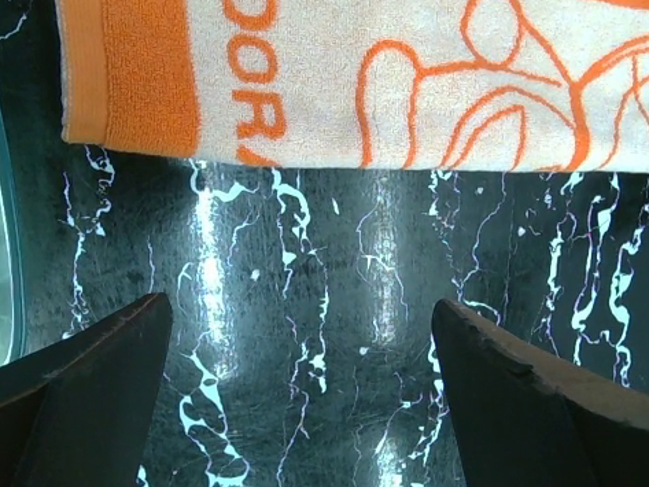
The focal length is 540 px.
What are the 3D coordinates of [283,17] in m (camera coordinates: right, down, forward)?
(-0.020, -0.109, 0.255)

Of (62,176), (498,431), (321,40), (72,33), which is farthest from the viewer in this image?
(321,40)

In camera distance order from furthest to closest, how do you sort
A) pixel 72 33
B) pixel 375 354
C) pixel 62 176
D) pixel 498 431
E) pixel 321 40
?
pixel 375 354 > pixel 321 40 > pixel 62 176 > pixel 72 33 > pixel 498 431

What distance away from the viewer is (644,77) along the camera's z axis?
36.5 cm

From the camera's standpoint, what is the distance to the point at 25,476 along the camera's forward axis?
72 mm

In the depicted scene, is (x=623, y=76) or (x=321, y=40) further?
(x=623, y=76)

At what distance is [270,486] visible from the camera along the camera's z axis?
0.33 meters

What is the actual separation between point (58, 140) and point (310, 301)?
15.7cm

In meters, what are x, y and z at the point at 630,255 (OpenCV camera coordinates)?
(0.239, 0.010, 0.422)

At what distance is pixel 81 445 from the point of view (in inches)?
3.54

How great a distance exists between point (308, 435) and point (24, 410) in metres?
0.28

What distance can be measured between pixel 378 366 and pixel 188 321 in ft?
0.42

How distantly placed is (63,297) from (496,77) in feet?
0.86

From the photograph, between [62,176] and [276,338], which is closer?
[62,176]

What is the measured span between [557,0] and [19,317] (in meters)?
0.34

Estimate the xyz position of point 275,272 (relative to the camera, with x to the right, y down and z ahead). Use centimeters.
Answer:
(-2.8, 1.6, 29.9)

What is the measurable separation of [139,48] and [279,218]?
113 mm

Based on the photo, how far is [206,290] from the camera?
0.28m

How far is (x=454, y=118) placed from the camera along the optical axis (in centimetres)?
30.3

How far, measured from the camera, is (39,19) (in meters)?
0.23

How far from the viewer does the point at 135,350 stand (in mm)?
117

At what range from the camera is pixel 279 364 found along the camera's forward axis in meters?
0.31

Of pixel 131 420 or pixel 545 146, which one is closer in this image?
pixel 131 420
